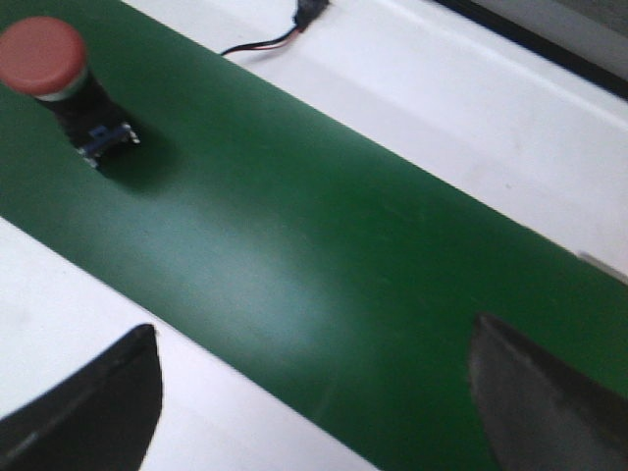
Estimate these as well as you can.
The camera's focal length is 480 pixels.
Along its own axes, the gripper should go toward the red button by one hundred eleven millimetres left and sixty-eight millimetres up.
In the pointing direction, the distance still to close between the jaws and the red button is one hundred nine millimetres.
